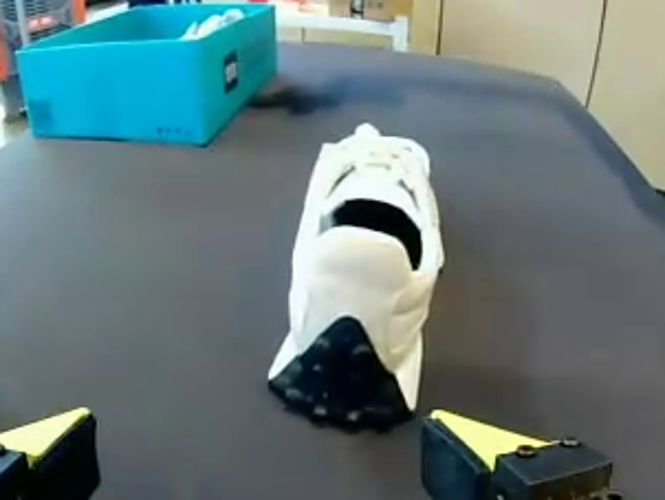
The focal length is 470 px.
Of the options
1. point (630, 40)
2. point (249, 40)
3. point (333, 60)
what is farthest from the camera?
point (630, 40)

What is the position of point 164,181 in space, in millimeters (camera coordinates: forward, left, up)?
(491, 186, 77)

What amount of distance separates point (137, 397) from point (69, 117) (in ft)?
1.57

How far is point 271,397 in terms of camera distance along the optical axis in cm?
28.1

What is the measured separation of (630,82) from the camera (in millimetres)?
1879

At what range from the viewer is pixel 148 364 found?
290 millimetres

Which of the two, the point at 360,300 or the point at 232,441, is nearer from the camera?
the point at 360,300

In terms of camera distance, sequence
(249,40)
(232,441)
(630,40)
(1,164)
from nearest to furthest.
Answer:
(232,441), (1,164), (249,40), (630,40)

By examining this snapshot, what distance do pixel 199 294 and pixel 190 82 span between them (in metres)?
0.30

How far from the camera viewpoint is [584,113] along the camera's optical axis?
0.83 meters

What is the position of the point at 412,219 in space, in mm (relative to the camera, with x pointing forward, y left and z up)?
(279, -49, 18)

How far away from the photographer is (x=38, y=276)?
1.144 ft

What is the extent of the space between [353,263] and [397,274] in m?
0.02

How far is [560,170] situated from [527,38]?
1.81 meters

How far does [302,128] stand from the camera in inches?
24.66

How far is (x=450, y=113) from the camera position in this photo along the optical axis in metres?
0.72

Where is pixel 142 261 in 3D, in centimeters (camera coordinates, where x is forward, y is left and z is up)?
(37.8, 16.3, -1.0)

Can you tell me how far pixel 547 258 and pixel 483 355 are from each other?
6.15 inches

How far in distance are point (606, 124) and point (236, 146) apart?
2.21 metres

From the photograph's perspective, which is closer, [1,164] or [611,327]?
[611,327]

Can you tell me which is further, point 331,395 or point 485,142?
point 485,142

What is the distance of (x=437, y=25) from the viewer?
7.009 feet

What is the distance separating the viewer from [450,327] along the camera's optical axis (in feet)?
1.12
